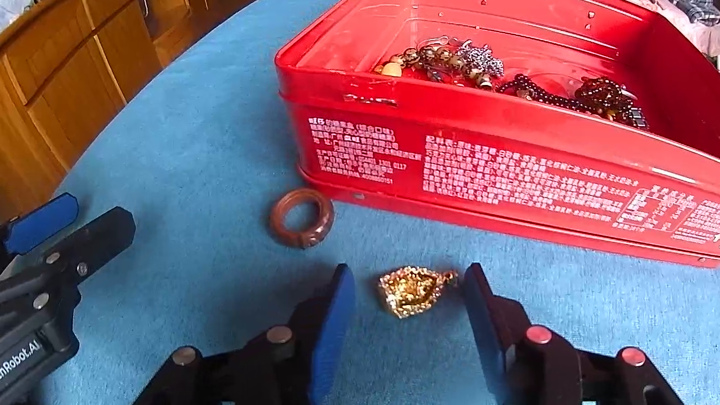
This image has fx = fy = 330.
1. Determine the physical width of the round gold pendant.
About 0.7 in.
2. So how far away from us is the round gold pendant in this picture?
About 4.8 in.
